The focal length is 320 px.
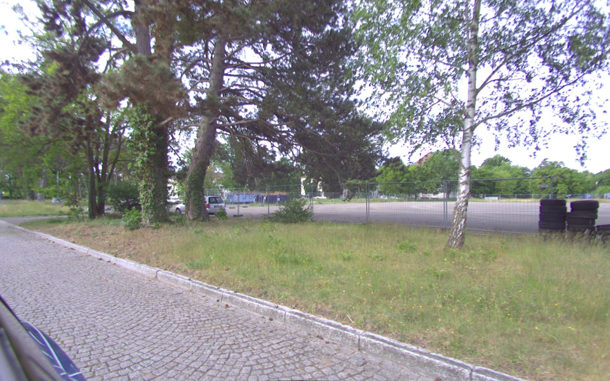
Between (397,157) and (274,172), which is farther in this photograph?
(274,172)

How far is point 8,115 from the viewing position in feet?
53.4

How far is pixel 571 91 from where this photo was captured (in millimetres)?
7381

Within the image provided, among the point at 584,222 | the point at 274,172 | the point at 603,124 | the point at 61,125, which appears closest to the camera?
the point at 603,124

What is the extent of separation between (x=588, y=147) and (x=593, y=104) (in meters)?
0.89

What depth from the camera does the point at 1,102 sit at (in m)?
16.7

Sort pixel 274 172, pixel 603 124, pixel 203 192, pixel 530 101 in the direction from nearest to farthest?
pixel 603 124 → pixel 530 101 → pixel 203 192 → pixel 274 172

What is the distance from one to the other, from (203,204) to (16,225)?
13571mm

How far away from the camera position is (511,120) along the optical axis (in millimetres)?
8065

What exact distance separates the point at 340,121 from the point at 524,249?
6.76 m

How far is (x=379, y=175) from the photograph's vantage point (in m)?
13.3

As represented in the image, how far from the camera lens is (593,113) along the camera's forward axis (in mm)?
6664

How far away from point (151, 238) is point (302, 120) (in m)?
5.55

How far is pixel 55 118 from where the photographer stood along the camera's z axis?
11.1 meters

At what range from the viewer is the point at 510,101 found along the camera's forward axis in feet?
26.1

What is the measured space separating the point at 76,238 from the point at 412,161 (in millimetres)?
10739

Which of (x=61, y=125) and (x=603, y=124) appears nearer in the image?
(x=603, y=124)

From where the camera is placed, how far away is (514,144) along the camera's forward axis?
724cm

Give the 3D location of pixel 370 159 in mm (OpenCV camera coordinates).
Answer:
(2624, -1098, 11879)

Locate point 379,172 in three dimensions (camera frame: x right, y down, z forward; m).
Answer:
(3.00, -0.63, 12.03)

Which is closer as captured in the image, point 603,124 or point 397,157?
point 603,124

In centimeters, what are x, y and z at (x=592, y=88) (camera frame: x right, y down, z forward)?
(607, -204, 659)

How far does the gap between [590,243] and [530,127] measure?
294 centimetres
